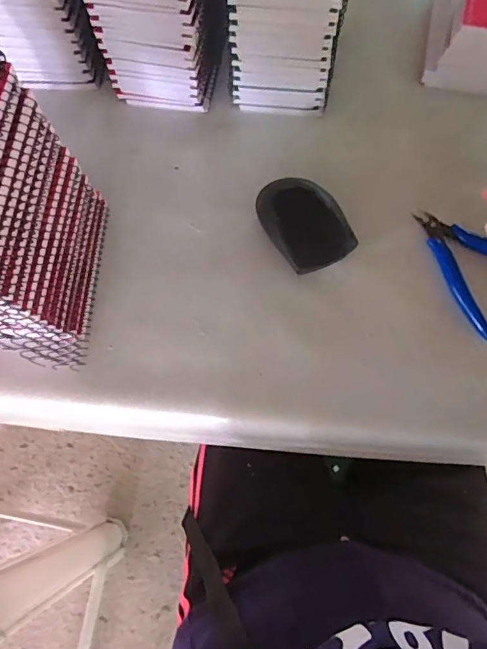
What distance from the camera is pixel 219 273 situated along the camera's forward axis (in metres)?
0.404

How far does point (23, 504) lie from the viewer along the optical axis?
3.574 ft

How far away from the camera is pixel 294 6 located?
35.0cm

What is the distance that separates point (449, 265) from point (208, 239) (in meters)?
0.213

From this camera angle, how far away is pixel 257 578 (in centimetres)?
42.3

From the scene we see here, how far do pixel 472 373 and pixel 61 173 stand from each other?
35.9 centimetres

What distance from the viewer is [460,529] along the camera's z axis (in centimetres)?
48.9

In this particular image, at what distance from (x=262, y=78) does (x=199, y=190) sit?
4.67 inches

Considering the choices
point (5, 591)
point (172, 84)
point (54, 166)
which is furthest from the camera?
point (5, 591)

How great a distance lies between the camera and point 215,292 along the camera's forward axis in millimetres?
400

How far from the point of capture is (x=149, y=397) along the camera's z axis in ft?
1.230

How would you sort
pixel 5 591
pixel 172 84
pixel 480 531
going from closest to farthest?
pixel 172 84, pixel 480 531, pixel 5 591

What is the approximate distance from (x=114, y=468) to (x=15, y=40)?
36.89 inches

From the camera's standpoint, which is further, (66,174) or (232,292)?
(232,292)

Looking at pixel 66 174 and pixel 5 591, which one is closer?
pixel 66 174

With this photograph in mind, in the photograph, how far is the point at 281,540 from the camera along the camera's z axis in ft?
1.531

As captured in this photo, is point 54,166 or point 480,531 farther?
point 480,531

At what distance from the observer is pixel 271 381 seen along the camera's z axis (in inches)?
14.80

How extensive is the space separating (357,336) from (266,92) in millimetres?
250

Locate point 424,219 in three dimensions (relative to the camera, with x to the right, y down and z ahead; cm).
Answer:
(16.2, -9.4, 40.6)

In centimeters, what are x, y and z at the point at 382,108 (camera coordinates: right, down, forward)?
(13.9, -21.7, 45.1)

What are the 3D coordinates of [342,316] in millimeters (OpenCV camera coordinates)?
(85, -7, 394)

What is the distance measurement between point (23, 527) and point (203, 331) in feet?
3.137
